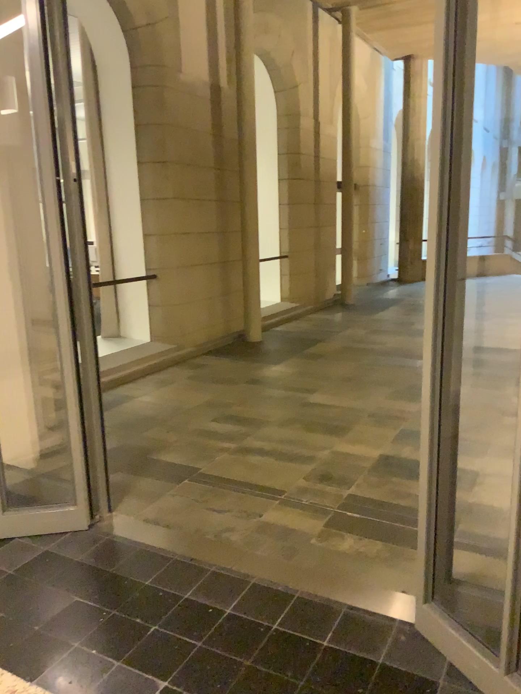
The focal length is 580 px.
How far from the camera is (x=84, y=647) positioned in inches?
81.1

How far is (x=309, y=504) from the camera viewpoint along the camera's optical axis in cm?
305

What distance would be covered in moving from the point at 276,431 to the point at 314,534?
1.38 m

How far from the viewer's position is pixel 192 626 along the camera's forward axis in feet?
7.05

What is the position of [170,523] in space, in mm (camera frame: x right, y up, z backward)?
(-442, -920, -2877)

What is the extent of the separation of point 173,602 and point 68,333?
1256 mm

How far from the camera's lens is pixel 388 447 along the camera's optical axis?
3775mm

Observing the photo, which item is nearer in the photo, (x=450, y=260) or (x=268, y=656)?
(x=450, y=260)

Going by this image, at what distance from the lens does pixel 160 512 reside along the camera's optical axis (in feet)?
9.80

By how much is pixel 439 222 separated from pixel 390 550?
1.57m

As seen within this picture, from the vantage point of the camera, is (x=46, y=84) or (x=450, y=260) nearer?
(x=450, y=260)

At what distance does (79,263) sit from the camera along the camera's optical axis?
2648 mm

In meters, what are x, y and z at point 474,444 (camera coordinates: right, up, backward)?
(1.44, -0.70, -3.84)

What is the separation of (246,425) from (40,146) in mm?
2418

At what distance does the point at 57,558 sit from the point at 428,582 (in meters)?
1.62

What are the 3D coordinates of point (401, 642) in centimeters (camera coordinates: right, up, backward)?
(50, -107, -203)

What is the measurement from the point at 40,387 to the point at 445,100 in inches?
118

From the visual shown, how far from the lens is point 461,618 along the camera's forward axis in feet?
7.02

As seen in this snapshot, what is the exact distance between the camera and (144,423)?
4359mm

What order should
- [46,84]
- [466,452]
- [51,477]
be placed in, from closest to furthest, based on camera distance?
[46,84], [51,477], [466,452]

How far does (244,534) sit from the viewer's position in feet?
9.07

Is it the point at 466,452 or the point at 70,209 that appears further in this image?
the point at 466,452

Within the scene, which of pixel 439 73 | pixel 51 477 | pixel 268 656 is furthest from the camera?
pixel 51 477
